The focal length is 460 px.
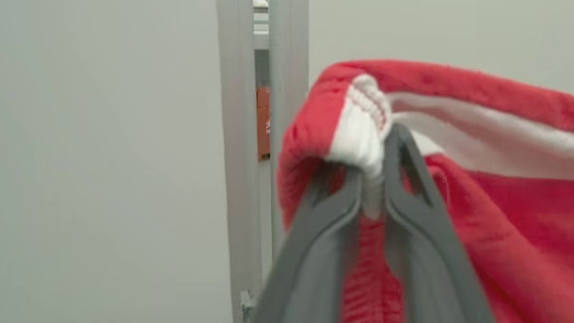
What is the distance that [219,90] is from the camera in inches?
17.09

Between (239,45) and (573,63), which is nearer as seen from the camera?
(239,45)

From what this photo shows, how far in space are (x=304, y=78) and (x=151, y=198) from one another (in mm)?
180

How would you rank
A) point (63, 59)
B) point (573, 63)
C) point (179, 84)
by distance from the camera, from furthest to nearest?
point (573, 63) → point (179, 84) → point (63, 59)

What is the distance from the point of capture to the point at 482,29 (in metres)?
0.506

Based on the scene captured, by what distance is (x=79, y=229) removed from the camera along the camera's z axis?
1.414ft

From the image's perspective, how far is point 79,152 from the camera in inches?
16.25

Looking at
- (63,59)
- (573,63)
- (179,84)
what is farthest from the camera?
(573,63)

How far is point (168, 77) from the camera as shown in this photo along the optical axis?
417mm

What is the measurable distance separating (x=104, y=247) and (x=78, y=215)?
0.124 ft

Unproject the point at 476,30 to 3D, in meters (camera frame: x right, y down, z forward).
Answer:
(0.224, -0.154, 0.504)

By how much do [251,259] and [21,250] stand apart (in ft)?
0.657

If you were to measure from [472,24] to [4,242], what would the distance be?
1.664 ft

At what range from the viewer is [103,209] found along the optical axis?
433 millimetres

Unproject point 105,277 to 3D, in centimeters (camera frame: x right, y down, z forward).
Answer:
(-15.9, 10.2, 45.0)

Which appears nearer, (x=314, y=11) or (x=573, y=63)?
(x=314, y=11)

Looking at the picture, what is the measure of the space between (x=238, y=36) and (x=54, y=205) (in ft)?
0.697

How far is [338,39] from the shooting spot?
45.7 centimetres

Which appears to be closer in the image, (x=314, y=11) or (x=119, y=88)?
(x=119, y=88)

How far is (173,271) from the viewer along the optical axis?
469 millimetres

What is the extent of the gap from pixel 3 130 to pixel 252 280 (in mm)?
263

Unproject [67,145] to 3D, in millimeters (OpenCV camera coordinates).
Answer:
(-179, -15, 408)

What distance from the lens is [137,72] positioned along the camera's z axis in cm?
40.8
